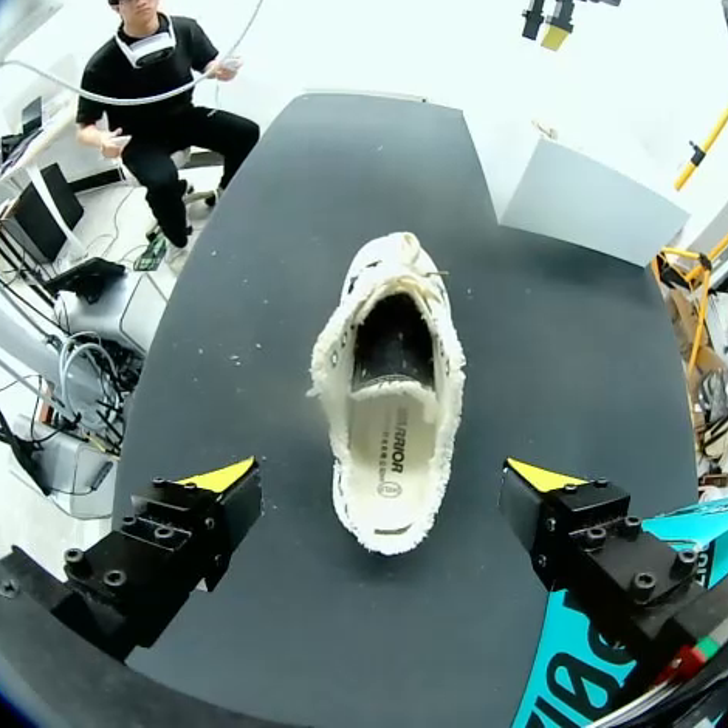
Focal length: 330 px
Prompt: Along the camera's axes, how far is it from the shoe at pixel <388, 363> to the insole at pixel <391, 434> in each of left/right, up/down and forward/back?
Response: 0.2 cm to the right, then 5.1 cm down, then 2.2 cm forward

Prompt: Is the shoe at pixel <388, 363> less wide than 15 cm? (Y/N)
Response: Y

